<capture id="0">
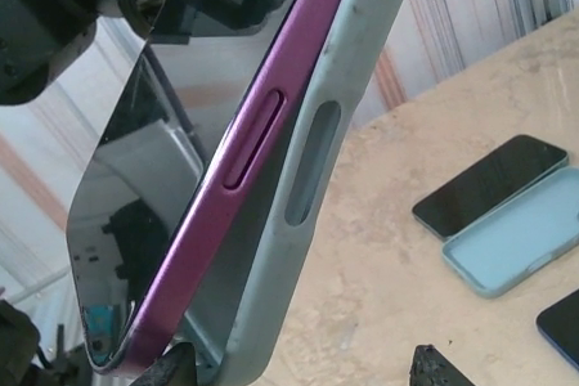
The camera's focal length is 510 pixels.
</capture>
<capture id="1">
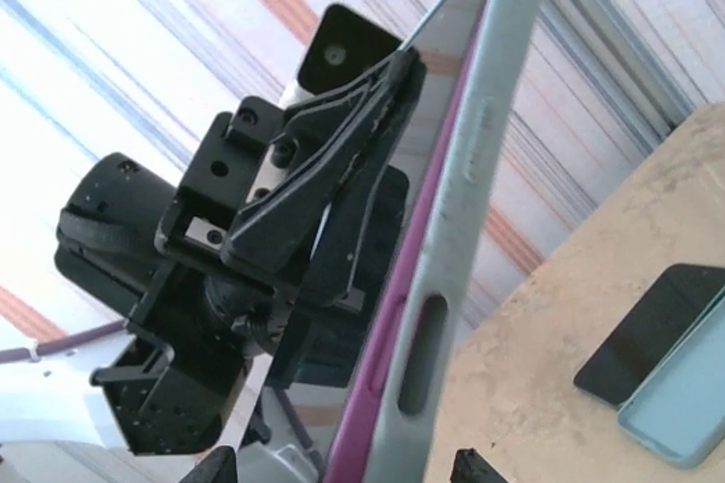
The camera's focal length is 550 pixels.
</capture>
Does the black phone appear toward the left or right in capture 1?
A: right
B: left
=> A
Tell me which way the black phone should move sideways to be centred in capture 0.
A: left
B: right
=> A
